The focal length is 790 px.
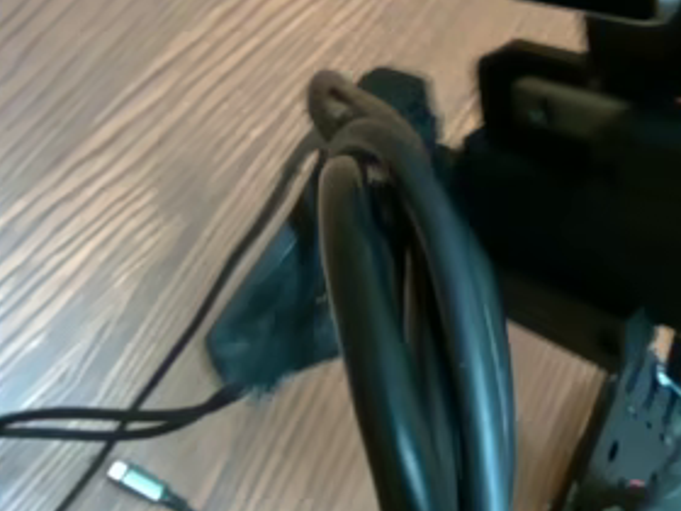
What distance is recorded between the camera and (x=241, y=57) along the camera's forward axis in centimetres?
52.5

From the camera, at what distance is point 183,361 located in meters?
0.448

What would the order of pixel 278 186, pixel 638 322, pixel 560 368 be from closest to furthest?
pixel 638 322 → pixel 278 186 → pixel 560 368

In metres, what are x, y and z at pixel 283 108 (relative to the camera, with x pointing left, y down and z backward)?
(0.034, -0.093, -0.525)

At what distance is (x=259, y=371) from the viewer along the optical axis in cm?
16.9

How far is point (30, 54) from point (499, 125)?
35.8cm

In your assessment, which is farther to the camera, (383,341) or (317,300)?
(317,300)

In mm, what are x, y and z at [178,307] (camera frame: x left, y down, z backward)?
(87, 30, -456)

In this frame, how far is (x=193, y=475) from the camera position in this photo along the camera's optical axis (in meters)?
0.429

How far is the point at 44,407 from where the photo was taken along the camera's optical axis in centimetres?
41.4

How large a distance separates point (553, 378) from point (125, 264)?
0.292 meters

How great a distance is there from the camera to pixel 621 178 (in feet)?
0.507

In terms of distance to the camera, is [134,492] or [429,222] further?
[134,492]

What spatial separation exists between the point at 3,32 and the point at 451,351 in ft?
1.489

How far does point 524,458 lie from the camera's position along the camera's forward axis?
51.3 centimetres

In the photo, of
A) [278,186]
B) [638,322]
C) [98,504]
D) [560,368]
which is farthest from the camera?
[560,368]

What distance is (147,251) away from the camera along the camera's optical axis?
1.509 feet

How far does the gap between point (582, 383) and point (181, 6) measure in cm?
36.6

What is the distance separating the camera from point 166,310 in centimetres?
45.3

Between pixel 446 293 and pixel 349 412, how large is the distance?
0.408 meters

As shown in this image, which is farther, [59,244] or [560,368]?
[560,368]

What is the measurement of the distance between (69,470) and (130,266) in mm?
112

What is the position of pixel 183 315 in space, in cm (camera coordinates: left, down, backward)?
(8.4, 3.4, -45.6)
